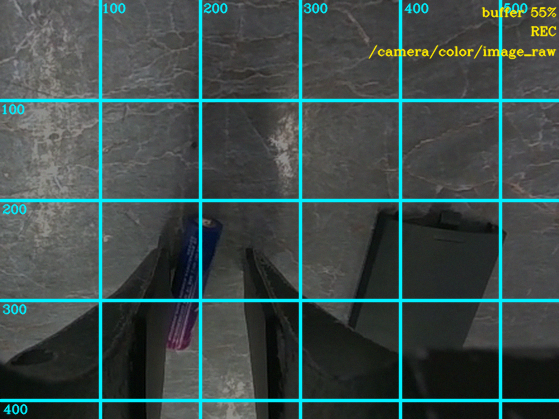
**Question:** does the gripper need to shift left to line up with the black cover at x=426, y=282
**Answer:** No

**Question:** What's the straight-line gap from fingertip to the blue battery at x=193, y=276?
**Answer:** The gap from the gripper tips to the blue battery at x=193, y=276 is around 0.6 centimeters.

